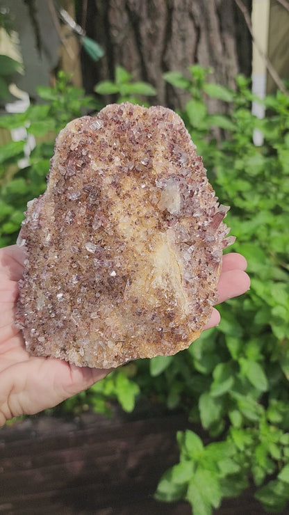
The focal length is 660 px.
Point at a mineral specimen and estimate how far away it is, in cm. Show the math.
Pixel: (121, 242)
Endpoints: (94, 365), (150, 108)
Size in the image = sqrt((150 - 94)^2 + (365 - 108)^2) = 263 px
True size: about 15.0 cm
Distance = focal length * true size / size in the image = 660 * 15.0 / 263 = 37.6 cm
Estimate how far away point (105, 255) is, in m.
0.369
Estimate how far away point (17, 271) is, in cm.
43.2
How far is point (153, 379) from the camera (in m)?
0.527
